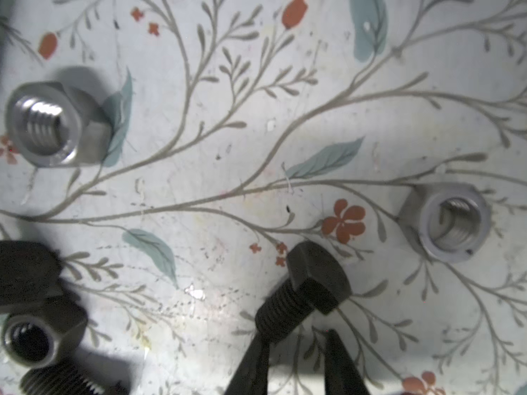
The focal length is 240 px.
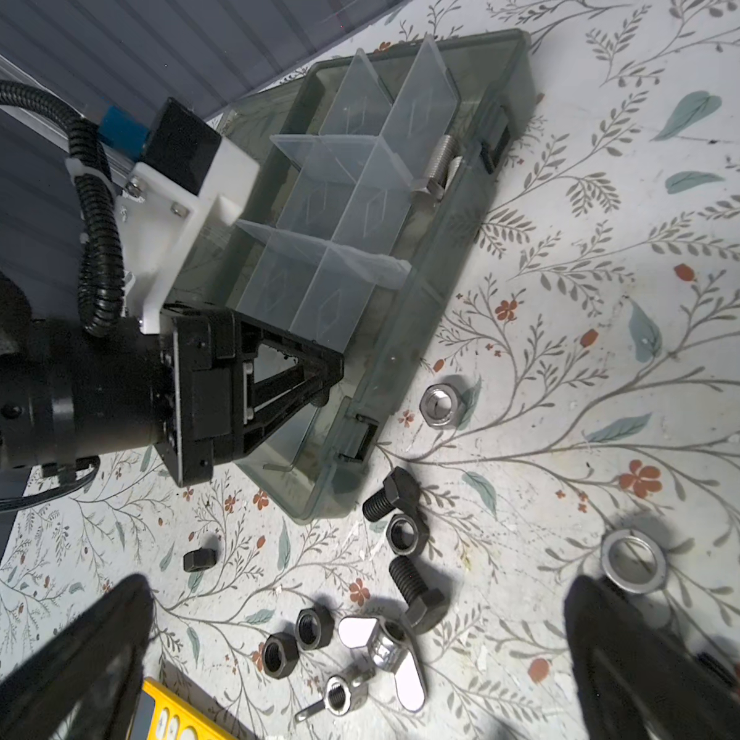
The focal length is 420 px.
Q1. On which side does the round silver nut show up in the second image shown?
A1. right

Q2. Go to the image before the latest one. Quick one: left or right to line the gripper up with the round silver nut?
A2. left

